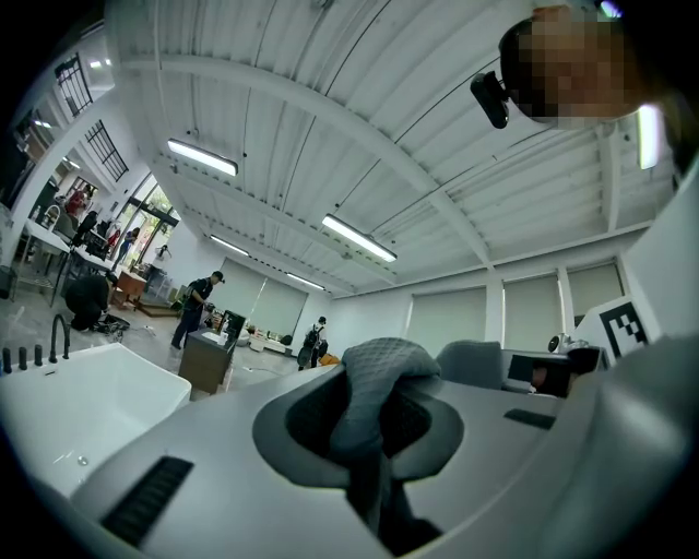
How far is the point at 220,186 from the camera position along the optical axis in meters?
2.054

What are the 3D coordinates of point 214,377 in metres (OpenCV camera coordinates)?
(-1.449, 1.006, 1.285)

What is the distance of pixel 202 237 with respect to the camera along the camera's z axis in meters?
4.024

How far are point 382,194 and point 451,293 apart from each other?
6.774 ft

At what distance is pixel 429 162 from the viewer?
4.115 feet

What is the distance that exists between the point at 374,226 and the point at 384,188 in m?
0.691

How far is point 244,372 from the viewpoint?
2569 mm

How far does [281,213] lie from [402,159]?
2087 mm

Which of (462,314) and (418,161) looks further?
(462,314)

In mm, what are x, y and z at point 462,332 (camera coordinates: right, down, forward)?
(1704, 794, 2239)

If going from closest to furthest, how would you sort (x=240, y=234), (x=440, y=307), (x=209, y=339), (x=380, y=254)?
(x=209, y=339) < (x=380, y=254) < (x=440, y=307) < (x=240, y=234)

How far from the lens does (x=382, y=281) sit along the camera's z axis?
156.64 inches

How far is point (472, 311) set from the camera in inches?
87.84

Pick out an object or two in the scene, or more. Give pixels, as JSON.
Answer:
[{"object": "cloth", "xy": [369, 394]}]

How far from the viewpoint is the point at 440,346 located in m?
2.432

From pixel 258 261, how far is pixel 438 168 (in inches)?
196.27

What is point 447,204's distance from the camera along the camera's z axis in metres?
1.446

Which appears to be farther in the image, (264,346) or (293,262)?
(264,346)
